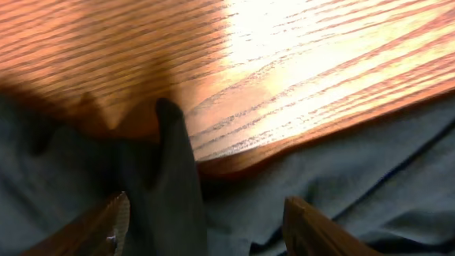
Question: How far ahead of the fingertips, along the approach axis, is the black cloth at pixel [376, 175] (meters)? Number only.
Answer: 0.059

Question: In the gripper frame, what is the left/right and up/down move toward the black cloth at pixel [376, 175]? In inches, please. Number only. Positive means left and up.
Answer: -4.3, -1.4

